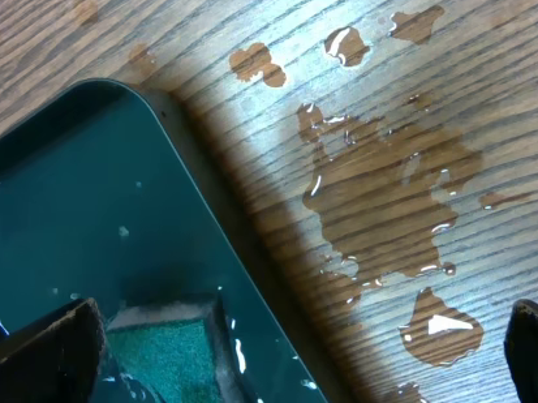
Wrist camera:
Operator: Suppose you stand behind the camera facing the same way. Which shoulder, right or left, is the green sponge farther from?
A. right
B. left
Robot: A.
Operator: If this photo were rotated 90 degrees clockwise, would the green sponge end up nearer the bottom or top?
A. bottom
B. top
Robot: B.
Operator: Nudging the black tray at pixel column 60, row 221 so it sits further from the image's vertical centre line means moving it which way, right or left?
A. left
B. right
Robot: A.
